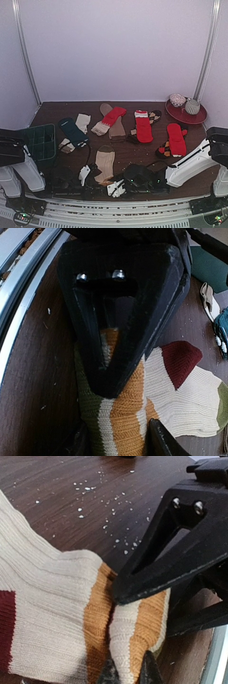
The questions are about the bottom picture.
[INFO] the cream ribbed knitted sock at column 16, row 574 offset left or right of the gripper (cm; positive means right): -6.9
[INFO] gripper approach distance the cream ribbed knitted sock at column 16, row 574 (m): 0.025
